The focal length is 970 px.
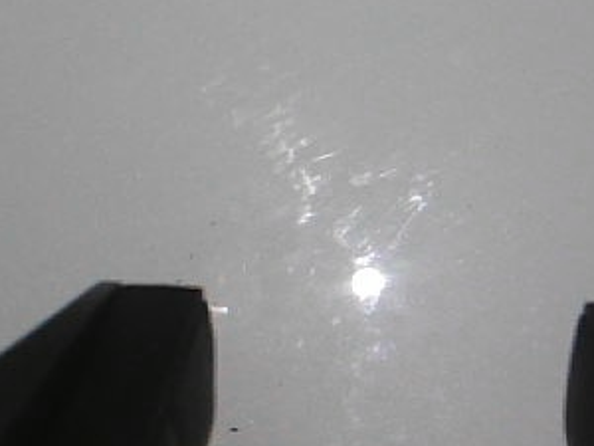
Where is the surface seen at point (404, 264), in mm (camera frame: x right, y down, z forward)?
(44, 17, 394)

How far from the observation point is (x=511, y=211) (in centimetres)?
39.9

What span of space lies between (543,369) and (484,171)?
0.306ft

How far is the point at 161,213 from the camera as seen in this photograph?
0.43 meters

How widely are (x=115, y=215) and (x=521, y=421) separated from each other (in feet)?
0.64

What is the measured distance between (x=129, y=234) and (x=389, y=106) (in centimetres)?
12.8

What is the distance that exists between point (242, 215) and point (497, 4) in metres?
0.17

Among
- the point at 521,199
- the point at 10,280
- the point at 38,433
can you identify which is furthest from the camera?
the point at 10,280

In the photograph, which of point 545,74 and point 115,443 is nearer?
point 115,443

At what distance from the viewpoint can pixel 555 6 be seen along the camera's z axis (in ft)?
1.50

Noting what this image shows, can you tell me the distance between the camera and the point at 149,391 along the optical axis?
9.8 centimetres

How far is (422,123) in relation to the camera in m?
0.43

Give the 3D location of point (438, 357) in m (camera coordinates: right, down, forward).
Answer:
(0.054, 0.051, 0.370)

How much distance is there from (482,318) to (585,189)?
2.90 inches

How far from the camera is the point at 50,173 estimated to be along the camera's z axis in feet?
1.49

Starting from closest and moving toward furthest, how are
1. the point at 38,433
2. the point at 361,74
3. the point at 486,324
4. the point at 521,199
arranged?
the point at 38,433
the point at 486,324
the point at 521,199
the point at 361,74

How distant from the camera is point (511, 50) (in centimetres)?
44.7

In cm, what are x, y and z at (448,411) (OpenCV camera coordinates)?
(5.5, 6.8, 35.8)

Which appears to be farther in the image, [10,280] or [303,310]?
[10,280]

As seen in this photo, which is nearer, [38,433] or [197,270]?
[38,433]

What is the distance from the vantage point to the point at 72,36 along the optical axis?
19.84 inches

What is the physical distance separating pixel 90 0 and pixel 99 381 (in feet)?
1.46

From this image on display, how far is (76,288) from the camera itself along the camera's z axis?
418mm
